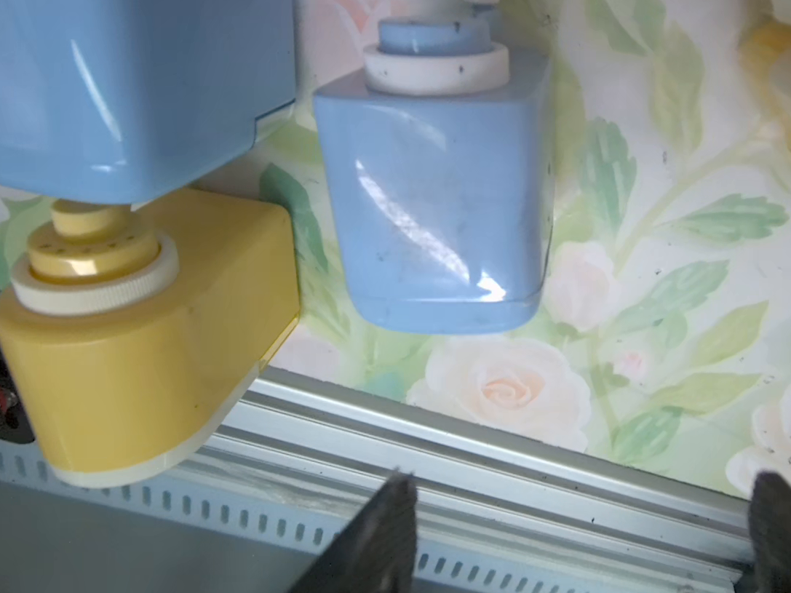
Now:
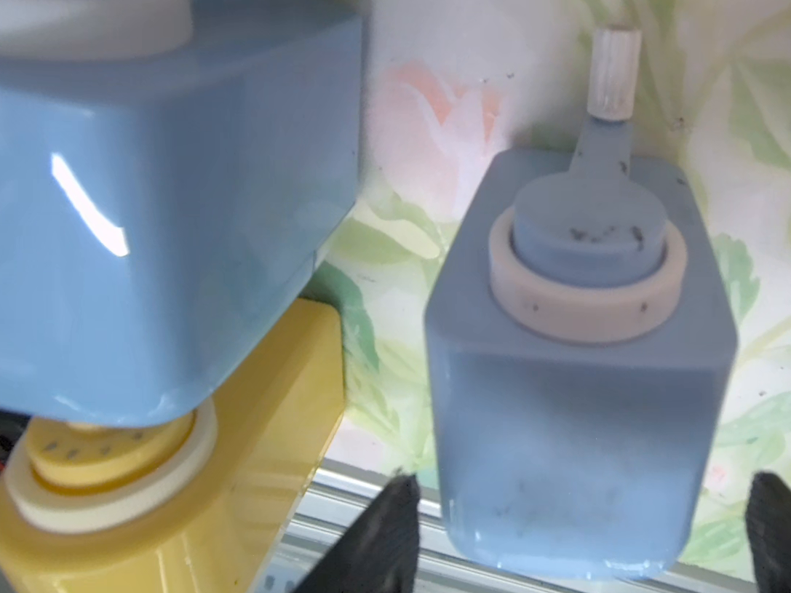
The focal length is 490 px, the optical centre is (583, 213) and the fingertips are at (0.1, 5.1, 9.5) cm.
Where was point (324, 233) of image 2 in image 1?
[264, 109]
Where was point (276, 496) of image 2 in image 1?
[232, 356]
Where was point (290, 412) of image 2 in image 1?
[243, 281]
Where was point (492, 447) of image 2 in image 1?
[367, 193]
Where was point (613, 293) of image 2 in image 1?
[438, 58]
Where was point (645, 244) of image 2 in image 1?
[461, 28]
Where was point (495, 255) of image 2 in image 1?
[364, 52]
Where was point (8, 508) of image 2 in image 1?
[10, 300]
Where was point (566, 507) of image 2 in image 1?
[430, 245]
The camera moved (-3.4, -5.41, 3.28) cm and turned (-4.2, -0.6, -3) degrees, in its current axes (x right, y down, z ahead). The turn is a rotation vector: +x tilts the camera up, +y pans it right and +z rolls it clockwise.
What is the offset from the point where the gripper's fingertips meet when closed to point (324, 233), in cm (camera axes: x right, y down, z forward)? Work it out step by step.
In image 1: (264, 109)
Lens distortion: small
Corrected for the turn = (264, 109) rotated by (4.2, 0.6, 3) degrees = (272, 55)
Shift in y = 55 - 233 = -178 px
Pixels from centre = 55 - 213 = -158 px
Depth = (focal length * move down - pixels from centre * move ahead) / shift = (490 * (-5.41) - (-158) * 3.28) / (-178) = (-2650.9 - (-518.24)) / (-178) = -2132.66 / (-178) = 12.0 cm
Right of the camera = (x - centre x) * depth / focal length = (324 - 583) * 12.0 / 490 = -6.3 cm
Down from the camera = (y - centre y) * depth / focal length = (233 - 213) * 12.0 / 490 = 0.5 cm
From the fingertips = (right, down, depth) - fingertips = (-6.3, 0.5, 12.0) - (0.1, 5.1, 9.5) = (-6.4, -4.6, 2.5) cm
Between the fingers? no
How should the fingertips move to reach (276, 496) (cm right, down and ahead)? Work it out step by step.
In image 1: (232, 356)
Lens distortion: small
Corrected for the turn = (232, 356) rotated by (4.2, 0.6, 3) degrees = (240, 299)
Shift in y = 299 - 496 = -197 px
Pixels from centre = 299 - 213 = 86 px
Depth = (focal length * move down - pixels from centre * move ahead) / shift = (490 * (-5.41) - 86 * 3.28) / (-197) = (-2650.9 - 282.08) / (-197) = -2932.98 / (-197) = 14.9 cm
Right of the camera: about -9.4 cm
Down from the camera: about 8.0 cm
From the fingertips = (right, down, depth) - fingertips = (-9.4, 8.0, 14.9) - (0.1, 5.1, 9.5) = (-9.5, 2.9, 5.4) cm
Between the fingers? no
